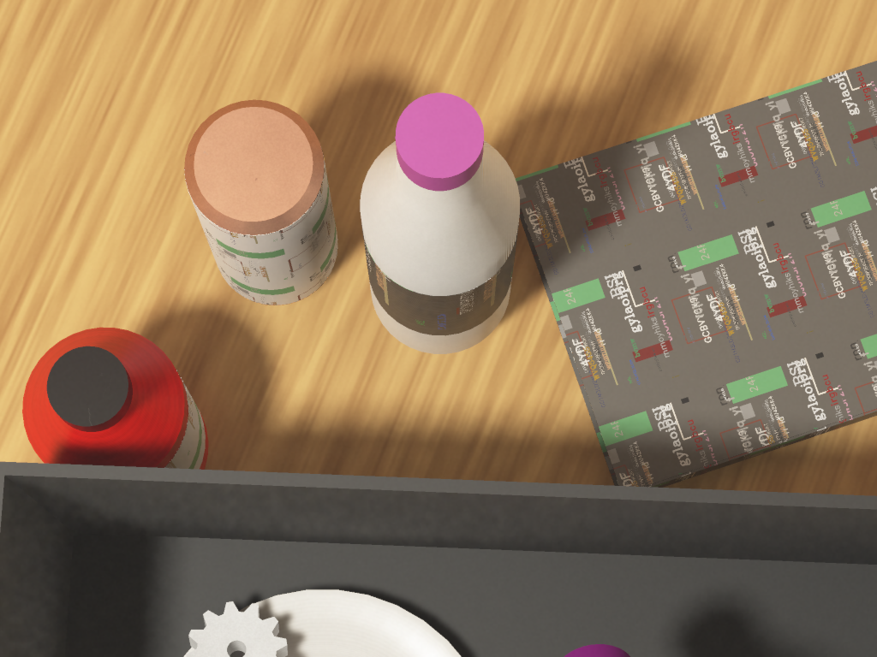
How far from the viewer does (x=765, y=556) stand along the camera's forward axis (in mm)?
1023

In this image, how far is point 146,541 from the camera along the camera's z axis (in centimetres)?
103.9

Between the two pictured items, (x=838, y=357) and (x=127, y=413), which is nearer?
(x=127, y=413)

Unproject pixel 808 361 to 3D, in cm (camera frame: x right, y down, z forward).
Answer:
(15.5, 1.4, 103.9)

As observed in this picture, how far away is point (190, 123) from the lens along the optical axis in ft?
3.540

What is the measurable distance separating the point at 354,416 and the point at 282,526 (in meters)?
0.080

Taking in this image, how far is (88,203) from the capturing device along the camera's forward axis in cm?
107.2

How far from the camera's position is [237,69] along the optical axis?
42.67 inches

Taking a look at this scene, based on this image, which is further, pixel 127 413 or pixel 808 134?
pixel 808 134

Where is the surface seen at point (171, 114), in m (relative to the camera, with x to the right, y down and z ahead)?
(-0.116, -0.093, 1.080)

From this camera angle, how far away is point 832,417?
1.034 m

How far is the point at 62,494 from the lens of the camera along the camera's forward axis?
92.0cm

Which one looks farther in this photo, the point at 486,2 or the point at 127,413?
the point at 486,2

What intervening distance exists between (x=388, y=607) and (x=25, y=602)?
16.2 centimetres

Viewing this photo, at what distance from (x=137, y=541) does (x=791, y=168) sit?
1.045 ft

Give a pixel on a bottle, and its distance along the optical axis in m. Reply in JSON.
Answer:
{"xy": [112, 405], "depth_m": 0.909}

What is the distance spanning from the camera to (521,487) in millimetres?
875

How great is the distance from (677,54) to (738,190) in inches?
2.85
